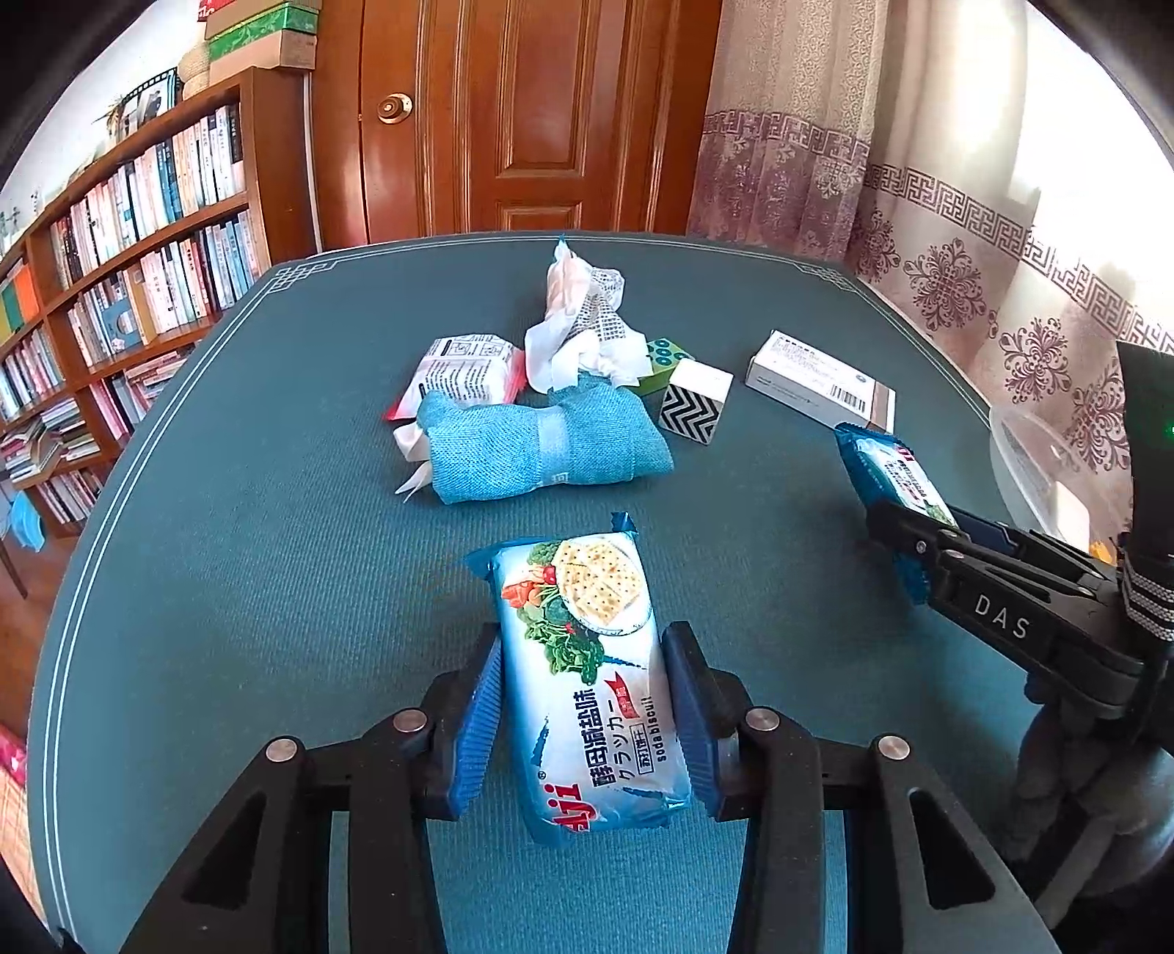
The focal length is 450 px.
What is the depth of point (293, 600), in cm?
15.8
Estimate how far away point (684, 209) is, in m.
0.852
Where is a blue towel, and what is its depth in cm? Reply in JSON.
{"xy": [596, 435], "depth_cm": 18.6}
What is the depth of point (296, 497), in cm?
19.0
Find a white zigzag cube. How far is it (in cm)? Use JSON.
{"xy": [698, 389], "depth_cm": 21.4}
